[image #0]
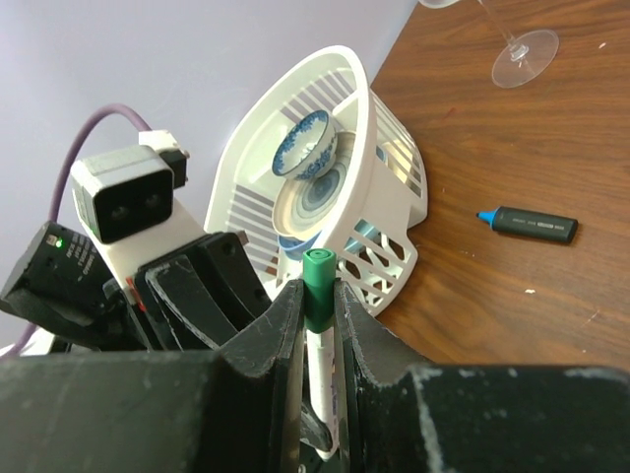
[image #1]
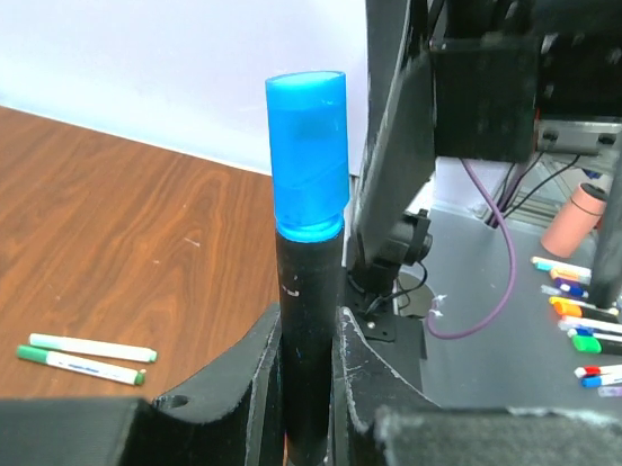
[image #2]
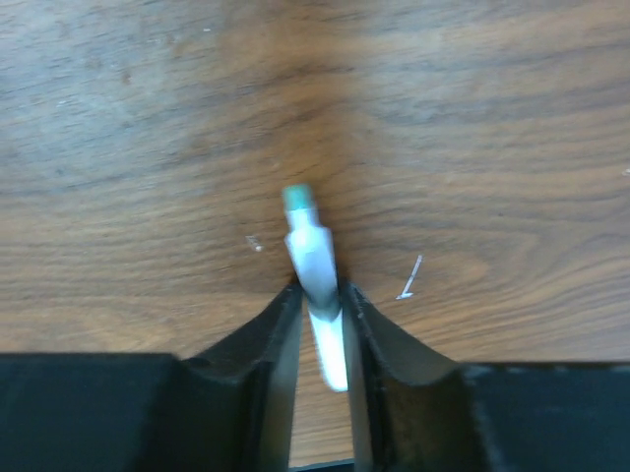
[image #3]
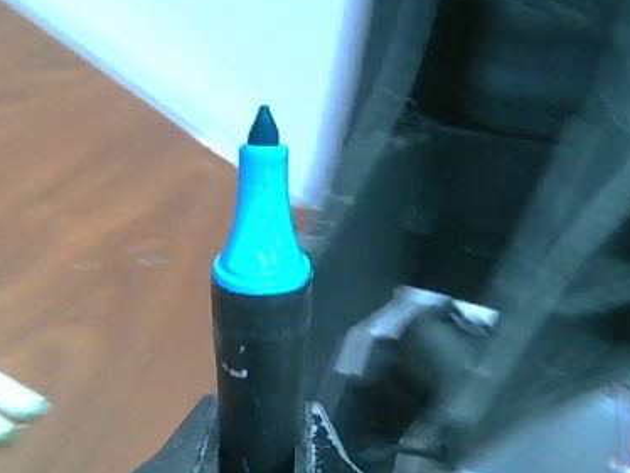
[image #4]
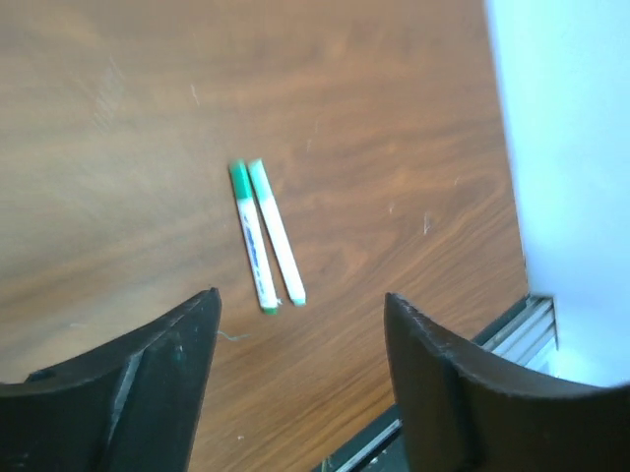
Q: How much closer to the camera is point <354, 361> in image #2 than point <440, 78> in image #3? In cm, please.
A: 7.2
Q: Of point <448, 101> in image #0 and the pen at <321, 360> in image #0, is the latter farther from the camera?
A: no
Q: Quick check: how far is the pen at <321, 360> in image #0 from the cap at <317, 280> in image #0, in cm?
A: 4.0
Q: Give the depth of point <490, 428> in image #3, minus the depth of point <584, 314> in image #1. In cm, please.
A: -55.4
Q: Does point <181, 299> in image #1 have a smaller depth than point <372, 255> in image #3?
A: no
